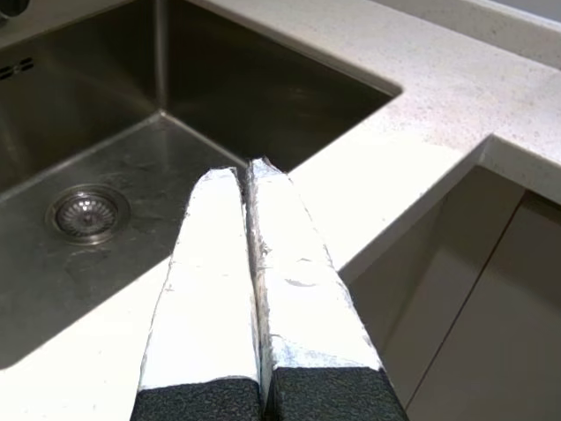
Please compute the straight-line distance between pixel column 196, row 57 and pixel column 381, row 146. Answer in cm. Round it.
Roughly 35 centimeters

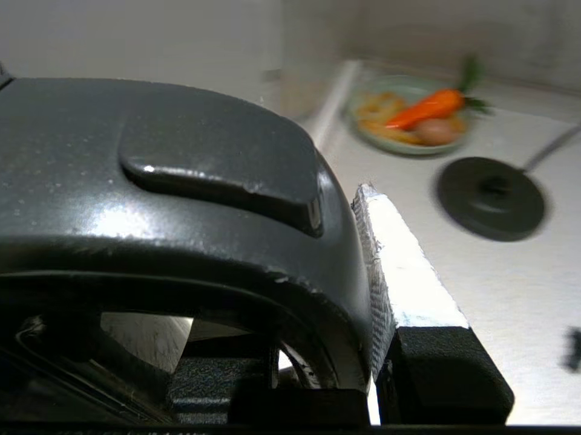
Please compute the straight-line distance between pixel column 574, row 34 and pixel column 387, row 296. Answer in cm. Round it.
Roughly 68 centimeters

